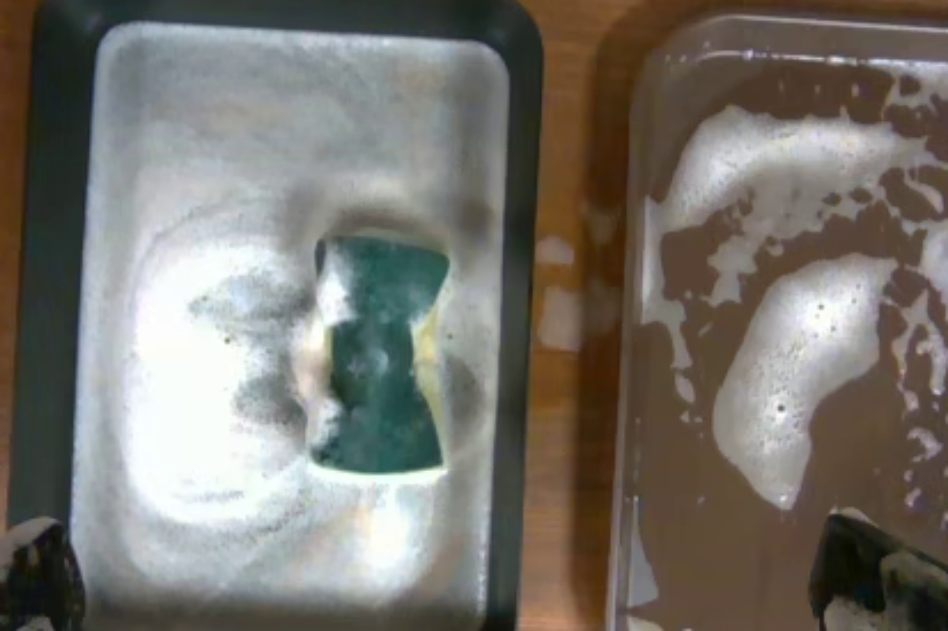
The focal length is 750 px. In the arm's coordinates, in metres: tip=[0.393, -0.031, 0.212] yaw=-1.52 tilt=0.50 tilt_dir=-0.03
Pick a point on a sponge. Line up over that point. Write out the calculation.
Sponge: pixel (382, 434)
Going straight down, the gripper lands at: (425, 405)
Offset right in the image ≈ -0.016 m
Offset up in the image ≈ -0.011 m
Image right, in the arm's axes = (cos(yaw), sin(yaw)) = (cos(-1.52), sin(-1.52)) = (0.051, -0.999)
Image up, in the arm's axes = (-sin(yaw), cos(yaw)) = (0.999, 0.051)
Move = offset right × image right + offset up × image up = -0.016 × (0.051, -0.999) + (-0.011) × (0.999, 0.051) = (-0.012, 0.015) m
Target = tip + move = (0.393, -0.031) + (-0.012, 0.015) = (0.381, -0.016) m
Distance to move = √((-0.012)² + 0.015²) = 0.019 m
Lined up before the move (within 0.02 m)? 0.019 < 0.02, so yes
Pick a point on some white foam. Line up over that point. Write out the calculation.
White foam: pixel (809, 345)
Going straight down, the gripper lands at: (425, 405)
Offset right in the image ≈ 0.166 m
Offset up in the image ≈ 0.024 m
Image right, in the arm's axes = (cos(yaw), sin(yaw)) = (cos(-1.52), sin(-1.52)) = (0.051, -0.999)
Image up, in the arm's axes = (-sin(yaw), cos(yaw)) = (0.999, 0.051)
Move = offset right × image right + offset up × image up = 0.166 × (0.051, -0.999) + 0.024 × (0.999, 0.051) = (0.032, -0.165) m
Target = tip + move = (0.393, -0.031) + (0.032, -0.165) = (0.425, -0.196) m
Distance to move = √(0.032² + (-0.165)²) = 0.168 m
Lined up before the move (within 0.02 m)? 0.168 ≥ 0.02, so no
